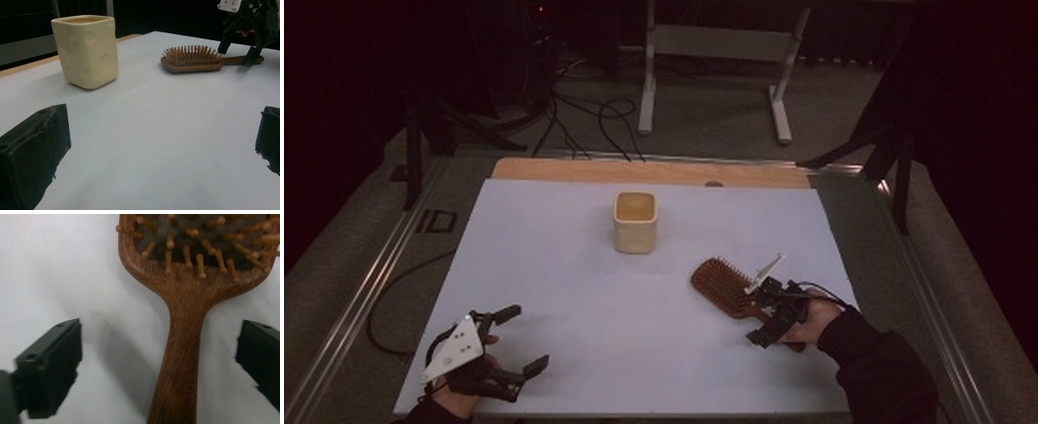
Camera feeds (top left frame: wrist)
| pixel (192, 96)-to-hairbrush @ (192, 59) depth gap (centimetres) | 8.4 |
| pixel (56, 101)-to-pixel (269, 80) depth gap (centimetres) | 5.5 |
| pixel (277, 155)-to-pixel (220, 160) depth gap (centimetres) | 12.8 |
